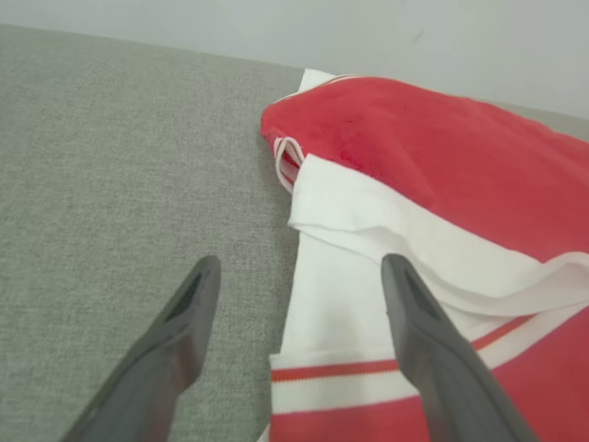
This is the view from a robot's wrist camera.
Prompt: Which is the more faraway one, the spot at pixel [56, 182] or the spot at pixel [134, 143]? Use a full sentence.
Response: From the camera's viewpoint, the farther of the spot at pixel [56, 182] and the spot at pixel [134, 143] is the spot at pixel [134, 143].

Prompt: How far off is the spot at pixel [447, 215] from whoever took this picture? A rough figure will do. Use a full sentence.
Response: From where the picture was taken, the spot at pixel [447, 215] is about 8 in away.

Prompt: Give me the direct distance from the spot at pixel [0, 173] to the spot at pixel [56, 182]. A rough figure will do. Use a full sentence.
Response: Measured point to point, the spot at pixel [0, 173] and the spot at pixel [56, 182] are 1 in apart.

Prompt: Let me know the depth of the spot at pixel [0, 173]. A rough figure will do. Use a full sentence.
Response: The camera sees the spot at pixel [0, 173] at a depth of 7 in.

